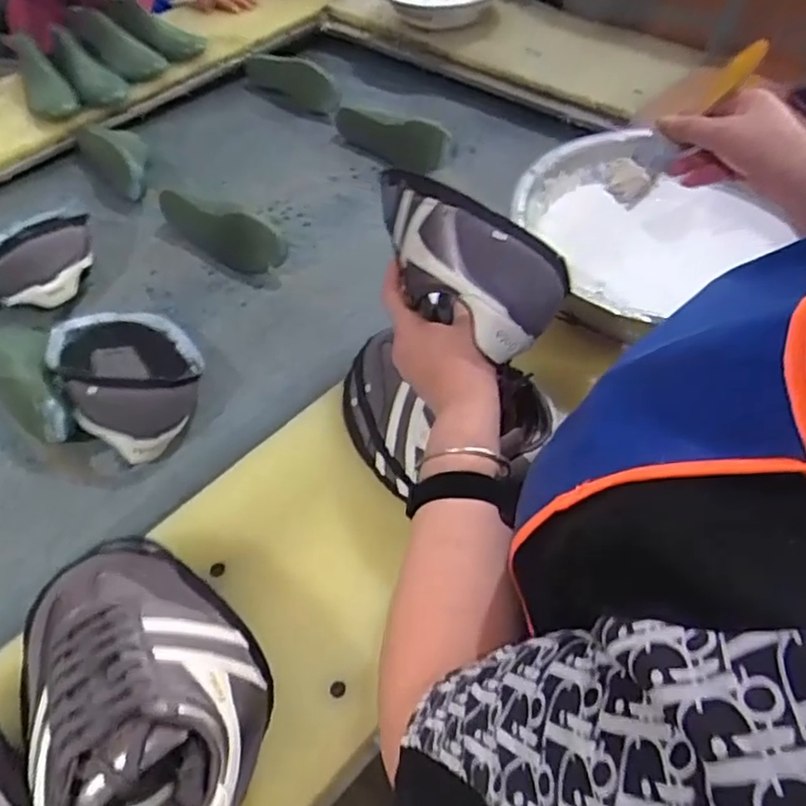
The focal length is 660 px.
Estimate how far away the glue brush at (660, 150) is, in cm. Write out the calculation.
Edges: (605, 191), (769, 47)
Real size parallel to the image plane ≈ 19.0 cm
Apparent size = √((769 − 605)² + (191 − 47)²) = 218 px
Depth = focal length × real size ÷ apparent size = 660 × 19.0 ÷ 218 = 57.5 cm
